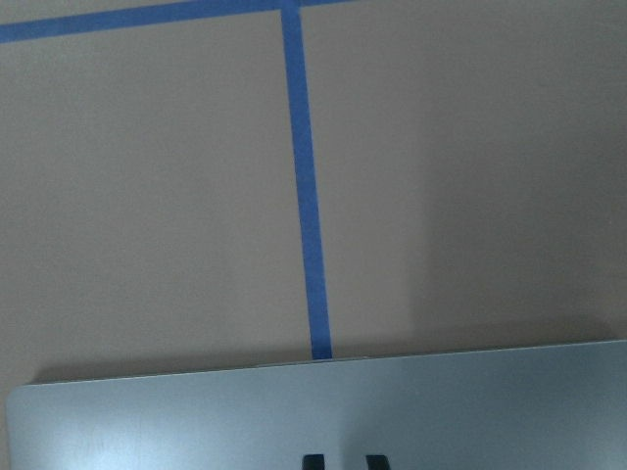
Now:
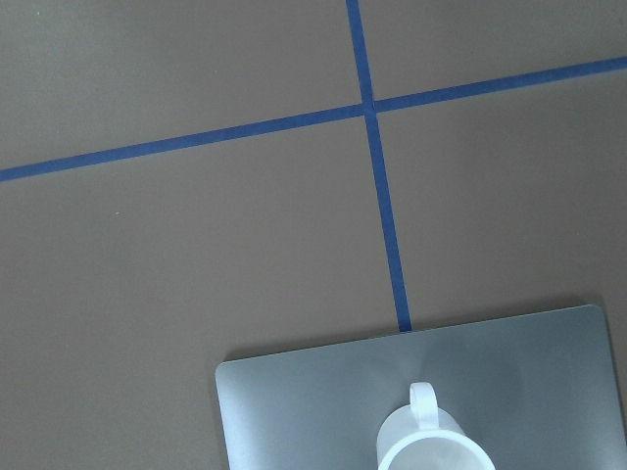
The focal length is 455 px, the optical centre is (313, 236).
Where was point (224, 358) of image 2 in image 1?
[31, 379]
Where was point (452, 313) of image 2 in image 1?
[396, 334]
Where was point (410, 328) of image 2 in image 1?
[330, 353]
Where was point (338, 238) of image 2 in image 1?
[225, 202]
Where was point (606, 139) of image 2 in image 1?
out of view
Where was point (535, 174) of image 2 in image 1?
[544, 120]
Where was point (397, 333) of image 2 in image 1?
[304, 360]
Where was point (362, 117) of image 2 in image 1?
[278, 14]
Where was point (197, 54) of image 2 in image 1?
out of view
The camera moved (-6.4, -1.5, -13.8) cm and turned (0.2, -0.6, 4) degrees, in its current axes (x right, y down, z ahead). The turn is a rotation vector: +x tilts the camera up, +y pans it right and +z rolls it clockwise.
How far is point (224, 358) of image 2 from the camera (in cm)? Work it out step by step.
Same point in image 1: (31, 379)
Lens distortion: small
Corrected for the turn = (31, 379) rotated by (-0.2, 0.6, -4) degrees = (48, 399)
Parallax in x = 48 - 224 = -176 px
Pixels from centre = 48 - 313 = -265 px
Depth = (focal length × move right - pixels from centre × move ahead) / parallax = (455 × (-6.4) - (-265) × (-13.8)) / (-176) = (-2912 - 3657) / (-176) = -6569 / (-176) = 37.3 cm
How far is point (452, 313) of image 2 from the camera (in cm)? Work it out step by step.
Same point in image 1: (396, 334)
Lens distortion: small
Corrected for the turn = (396, 334) rotated by (-0.2, 0.6, -4) degrees = (408, 330)
Parallax in x = 408 - 452 = -44 px
Pixels from centre = 408 - 313 = 95 px
Depth = (focal length × move right - pixels from centre × move ahead) / parallax = (455 × (-6.4) - 95 × (-13.8)) / (-44) = (-2912 - (-1311)) / (-44) = -1601 / (-44) = 36.4 cm
